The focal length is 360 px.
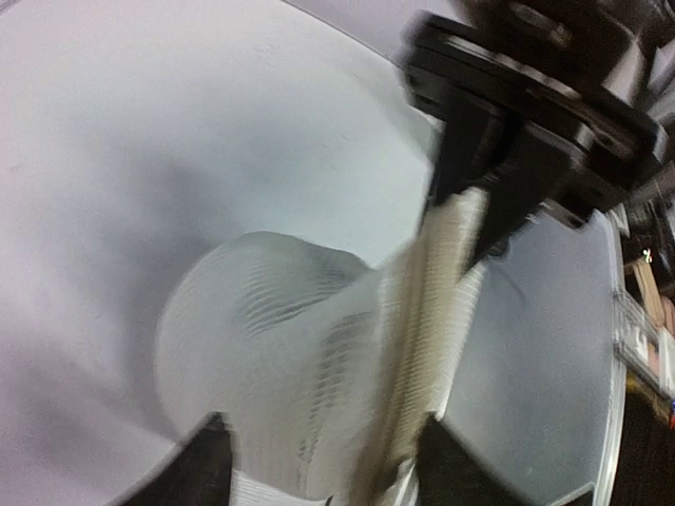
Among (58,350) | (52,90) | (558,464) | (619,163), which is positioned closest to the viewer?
(619,163)

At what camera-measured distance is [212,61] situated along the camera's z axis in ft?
1.327

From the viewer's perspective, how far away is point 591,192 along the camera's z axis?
0.402 feet

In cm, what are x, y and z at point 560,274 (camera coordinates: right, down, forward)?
(39.4, 4.6, 52.5)

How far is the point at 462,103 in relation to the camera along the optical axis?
108mm

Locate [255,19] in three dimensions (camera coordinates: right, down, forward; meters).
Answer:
(-0.111, -0.347, 0.465)

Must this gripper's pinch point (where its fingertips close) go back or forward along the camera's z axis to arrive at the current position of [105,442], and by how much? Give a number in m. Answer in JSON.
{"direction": "forward", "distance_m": 0.135}

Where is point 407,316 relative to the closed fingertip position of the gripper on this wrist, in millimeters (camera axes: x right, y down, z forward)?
(24, -32, 9)

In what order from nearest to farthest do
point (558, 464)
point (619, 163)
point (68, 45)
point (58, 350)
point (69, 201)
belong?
point (619, 163) < point (58, 350) < point (69, 201) < point (68, 45) < point (558, 464)

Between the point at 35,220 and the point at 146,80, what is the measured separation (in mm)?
207

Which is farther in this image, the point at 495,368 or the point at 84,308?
the point at 495,368

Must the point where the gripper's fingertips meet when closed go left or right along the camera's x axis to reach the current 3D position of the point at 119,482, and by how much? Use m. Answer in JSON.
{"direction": "left", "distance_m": 0.172}

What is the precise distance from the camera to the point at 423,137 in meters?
0.506

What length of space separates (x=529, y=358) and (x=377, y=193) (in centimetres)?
31.1

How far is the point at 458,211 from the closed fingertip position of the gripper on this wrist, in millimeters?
78

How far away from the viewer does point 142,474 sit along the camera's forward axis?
23.0 centimetres

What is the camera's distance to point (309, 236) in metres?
0.372

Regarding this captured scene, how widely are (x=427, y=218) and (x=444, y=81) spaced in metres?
0.049

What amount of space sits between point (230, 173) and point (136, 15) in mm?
305

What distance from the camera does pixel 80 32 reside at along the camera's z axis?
0.342 m

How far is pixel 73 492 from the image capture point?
0.197 metres

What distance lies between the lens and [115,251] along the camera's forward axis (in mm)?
287

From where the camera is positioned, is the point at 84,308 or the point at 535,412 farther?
the point at 535,412

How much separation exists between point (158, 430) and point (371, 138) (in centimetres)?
41.3

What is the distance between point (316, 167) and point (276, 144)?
0.173ft

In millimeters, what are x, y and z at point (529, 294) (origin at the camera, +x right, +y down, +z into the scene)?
(296, 69, 471)

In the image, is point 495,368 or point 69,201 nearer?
point 69,201
